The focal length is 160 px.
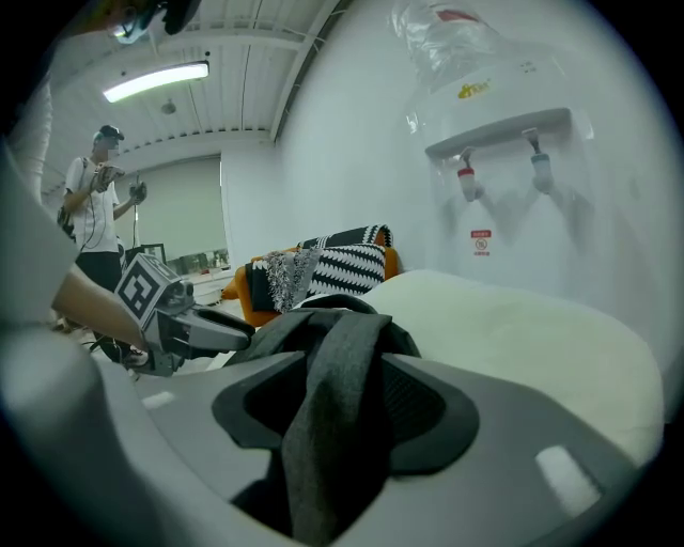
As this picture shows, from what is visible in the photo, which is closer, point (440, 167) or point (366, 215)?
point (440, 167)

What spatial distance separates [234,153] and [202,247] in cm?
171.3

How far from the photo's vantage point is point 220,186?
2.16 meters

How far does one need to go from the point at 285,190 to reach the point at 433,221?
98.42 inches

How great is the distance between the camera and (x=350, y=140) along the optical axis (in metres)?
0.85

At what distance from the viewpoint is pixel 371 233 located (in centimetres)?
77.4

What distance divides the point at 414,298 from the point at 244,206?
2.97 m

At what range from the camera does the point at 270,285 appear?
451 mm

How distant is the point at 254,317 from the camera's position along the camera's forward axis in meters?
0.45

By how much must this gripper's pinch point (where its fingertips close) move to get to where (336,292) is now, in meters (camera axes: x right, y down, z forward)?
(-0.020, 0.016, 0.427)

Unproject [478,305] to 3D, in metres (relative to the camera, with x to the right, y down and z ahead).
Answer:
(0.137, 0.034, 0.135)

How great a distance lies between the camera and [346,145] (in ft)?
2.89

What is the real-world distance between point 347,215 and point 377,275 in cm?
57.8

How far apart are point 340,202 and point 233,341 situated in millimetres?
1072

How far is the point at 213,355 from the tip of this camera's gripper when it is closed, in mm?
183

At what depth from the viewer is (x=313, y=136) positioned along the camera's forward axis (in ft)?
4.03

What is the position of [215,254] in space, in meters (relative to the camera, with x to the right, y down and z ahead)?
(-2.213, -0.287, 2.330)

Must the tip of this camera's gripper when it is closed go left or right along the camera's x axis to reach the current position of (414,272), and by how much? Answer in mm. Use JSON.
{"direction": "right", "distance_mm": 119}

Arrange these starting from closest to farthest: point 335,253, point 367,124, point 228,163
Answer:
point 335,253 → point 367,124 → point 228,163

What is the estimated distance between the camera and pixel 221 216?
7.492 feet

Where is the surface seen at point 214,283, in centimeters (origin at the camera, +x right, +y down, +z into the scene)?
(-208.4, 19.5, 217.2)

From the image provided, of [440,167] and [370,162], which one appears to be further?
[370,162]

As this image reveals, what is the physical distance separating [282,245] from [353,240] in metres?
2.21

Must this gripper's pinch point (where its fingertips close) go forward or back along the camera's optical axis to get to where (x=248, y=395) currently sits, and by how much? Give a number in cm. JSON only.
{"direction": "back", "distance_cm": 6.1}

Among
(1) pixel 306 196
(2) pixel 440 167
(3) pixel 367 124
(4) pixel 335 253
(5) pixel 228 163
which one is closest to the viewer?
(2) pixel 440 167

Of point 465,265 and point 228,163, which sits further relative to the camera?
point 228,163

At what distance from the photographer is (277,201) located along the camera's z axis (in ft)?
8.33
